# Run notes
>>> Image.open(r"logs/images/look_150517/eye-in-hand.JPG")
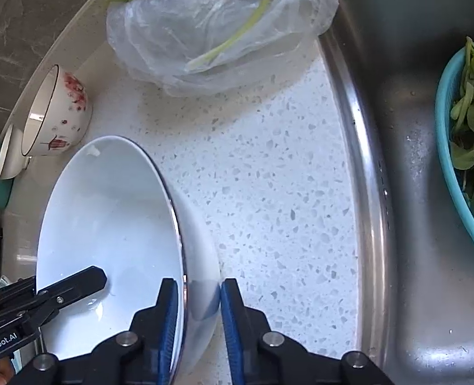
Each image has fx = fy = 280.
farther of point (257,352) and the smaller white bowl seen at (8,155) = smaller white bowl seen at (8,155)
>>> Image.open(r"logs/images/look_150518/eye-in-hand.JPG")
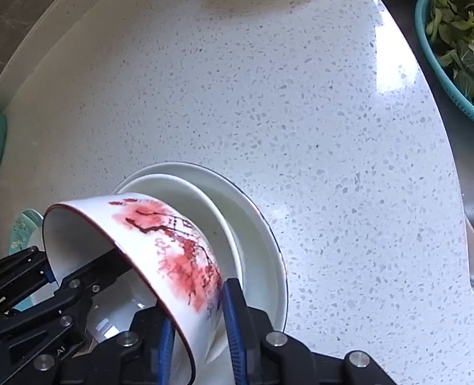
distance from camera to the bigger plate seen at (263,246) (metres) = 0.156
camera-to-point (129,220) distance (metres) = 0.099
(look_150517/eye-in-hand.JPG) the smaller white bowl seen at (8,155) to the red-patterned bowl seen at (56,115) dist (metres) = 0.263
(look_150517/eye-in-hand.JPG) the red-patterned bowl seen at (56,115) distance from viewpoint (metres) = 0.233
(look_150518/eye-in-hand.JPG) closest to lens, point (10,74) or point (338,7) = point (338,7)
